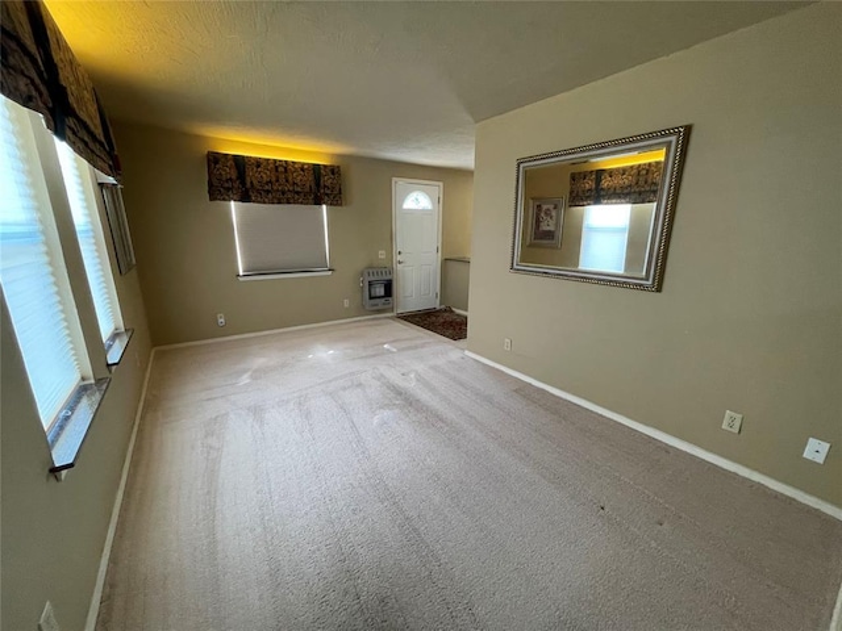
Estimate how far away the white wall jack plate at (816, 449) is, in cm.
164.0
